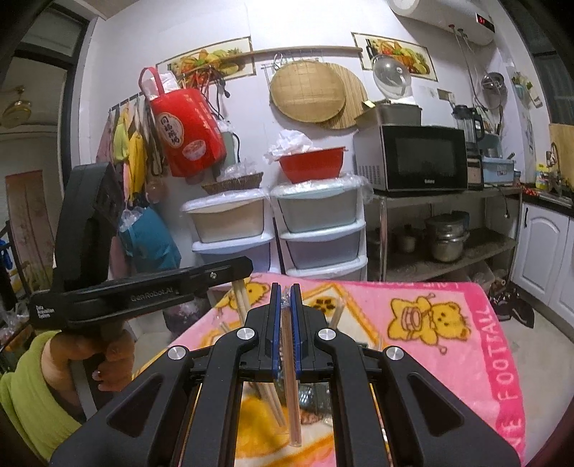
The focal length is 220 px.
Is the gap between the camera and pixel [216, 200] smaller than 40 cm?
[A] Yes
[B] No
B
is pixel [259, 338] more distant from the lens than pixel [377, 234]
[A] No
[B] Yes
A
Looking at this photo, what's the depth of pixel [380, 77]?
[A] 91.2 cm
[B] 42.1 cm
A
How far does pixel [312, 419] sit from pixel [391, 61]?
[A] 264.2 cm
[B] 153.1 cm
B
